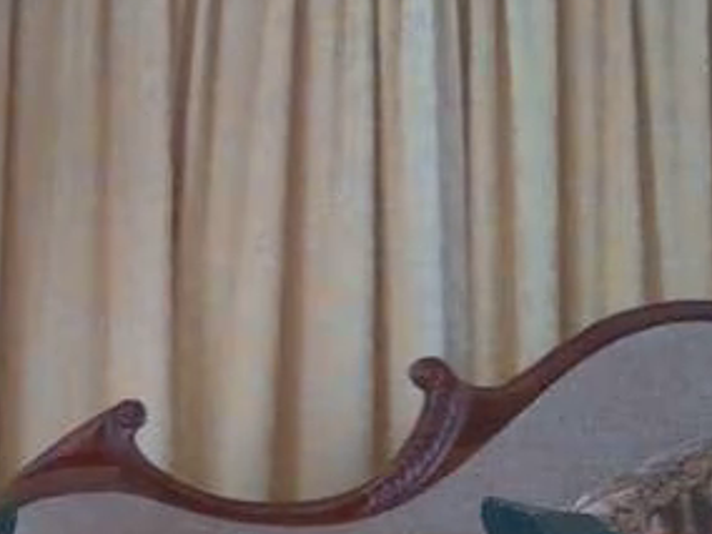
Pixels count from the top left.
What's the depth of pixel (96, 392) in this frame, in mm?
2256 mm
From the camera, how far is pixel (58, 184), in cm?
226.3 cm
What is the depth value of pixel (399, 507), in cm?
181.2 cm
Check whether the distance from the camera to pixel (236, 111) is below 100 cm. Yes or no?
no
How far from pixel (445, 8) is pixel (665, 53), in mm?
578 mm
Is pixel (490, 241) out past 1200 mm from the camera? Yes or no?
yes
